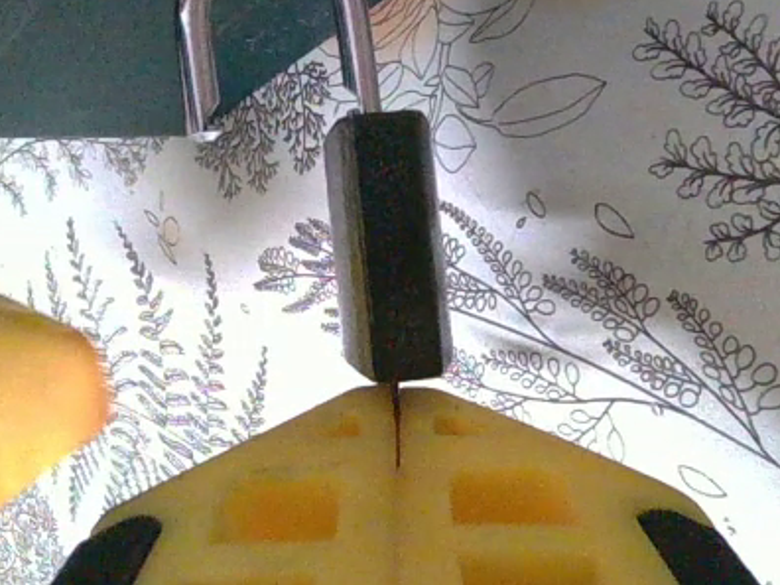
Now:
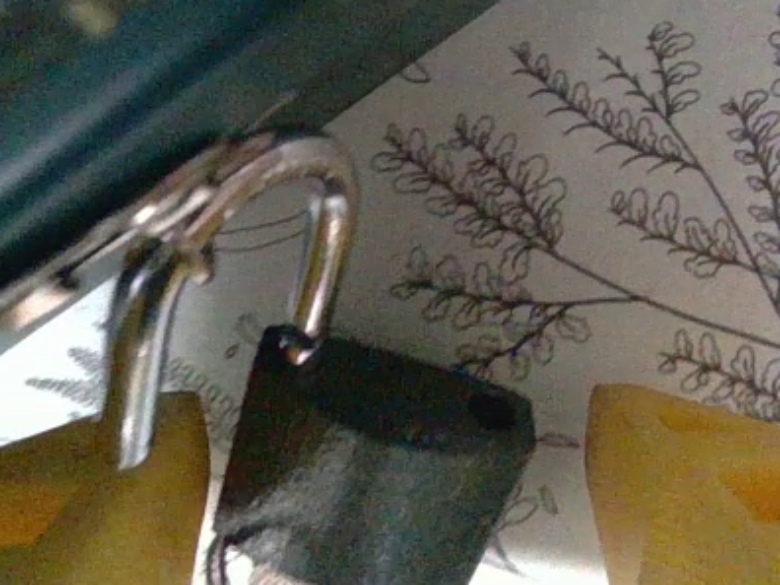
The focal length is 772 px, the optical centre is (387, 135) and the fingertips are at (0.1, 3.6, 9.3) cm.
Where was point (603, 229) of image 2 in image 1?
out of view
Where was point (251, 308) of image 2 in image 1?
[536, 184]
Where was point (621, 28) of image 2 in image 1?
out of view
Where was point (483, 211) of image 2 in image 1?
[735, 92]
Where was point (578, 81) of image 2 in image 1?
out of view
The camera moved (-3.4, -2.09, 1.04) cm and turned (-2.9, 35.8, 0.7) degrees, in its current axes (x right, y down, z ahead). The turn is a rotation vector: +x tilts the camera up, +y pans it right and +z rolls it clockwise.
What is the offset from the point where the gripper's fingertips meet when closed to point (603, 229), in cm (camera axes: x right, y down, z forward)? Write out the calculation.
In image 1: out of view, so can't triangulate
Depth by eye ≈ 9.6 cm
Right of the camera = (x − centre x) × depth ÷ focal length = (603 − 387) × 9.6 ÷ 772 = 2.7 cm
Down from the camera = (y − centre y) × depth ÷ focal length = (229 − 135) × 9.6 ÷ 772 = 1.2 cm
Offset = (right, down, depth) − fingertips = (2.7, 1.2, 9.6) − (0.1, 3.6, 9.3) = (2.6, -2.4, 0.3) cm
Between the fingers? no
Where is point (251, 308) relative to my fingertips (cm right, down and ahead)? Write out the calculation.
In image 1: (536, 184)
Lens distortion: small
Without the rotation = (536, 184) rotated by (2.9, -35.8, -0.7) degrees = (30, 147)
Shift in x = 30 − 251 = -221 px
Pixels from centre = 30 − 387 = -357 px
Depth = (focal length × move right − pixels from centre × move ahead) ÷ shift = (772 × (-3.4) − (-357) × 1.04) ÷ (-221) = (-2624.8 − (-371.28)) ÷ (-221) = -2253.52 ÷ (-221) = 10.2 cm
Right of the camera = (x − centre x) × depth ÷ focal length = (251 − 387) × 10.2 ÷ 772 = -1.8 cm
Down from the camera = (y − centre y) × depth ÷ focal length = (308 − 135) × 10.2 ÷ 772 = 2.3 cm
Offset = (right, down, depth) − fingertips = (-1.8, 2.3, 10.2) − (0.1, 3.6, 9.3) = (-1.9, -1.3, 0.9) cm
Between the fingers? maybe
